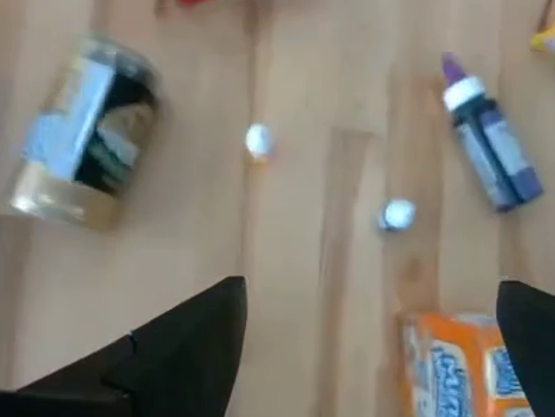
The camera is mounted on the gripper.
Q1. Tell me the distance from the viewpoint to the purple bottle at 488,144.
(a) 29 centimetres (b) 47 centimetres (c) 75 centimetres
A1. a

Q2. dist the orange box at 469,391 to the purple bottle at 488,144?
(a) 10 centimetres (b) 17 centimetres (c) 6 centimetres (d) 28 centimetres
A2. b

Q3. the depth at the orange box at 469,391?
(a) 13 centimetres (b) 20 centimetres
A3. b

Q4. How far is the spot at pixel 181,2 from where the picture was taken?
(a) 63 centimetres (b) 115 centimetres (c) 34 centimetres
A4. c

